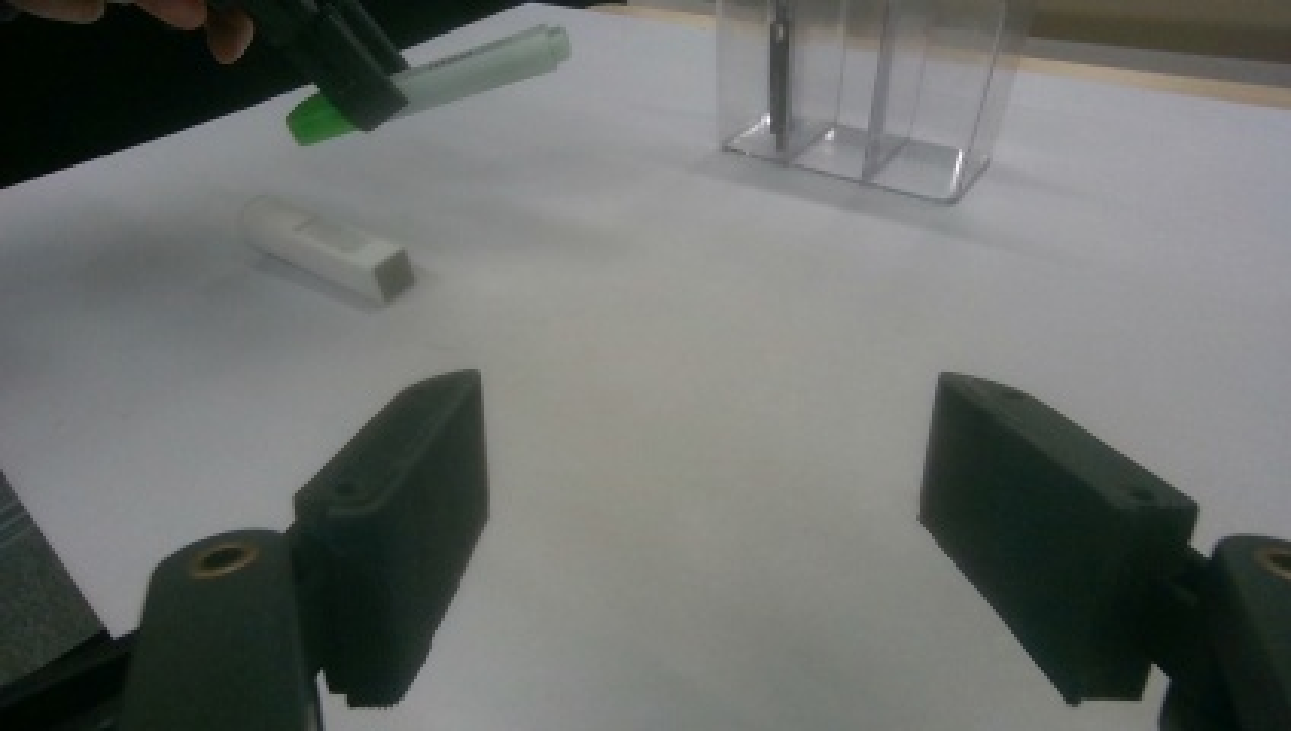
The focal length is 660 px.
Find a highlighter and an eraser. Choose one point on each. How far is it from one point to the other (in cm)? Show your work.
Highlighter: at (525, 53), depth ~ 26.7 cm
Eraser: at (342, 254), depth ~ 26.8 cm
Offset across the image ~ 11.0 cm
Depth offset = 26.8 - 26.7 = 0.1 cm
Distance = sqrt(offset across the image**2 + depth offset**2) = sqrt(11.0**2 + 0.1**2) = 11.0 cm
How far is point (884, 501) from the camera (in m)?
0.185
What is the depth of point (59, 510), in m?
0.205
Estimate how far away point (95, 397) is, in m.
0.244
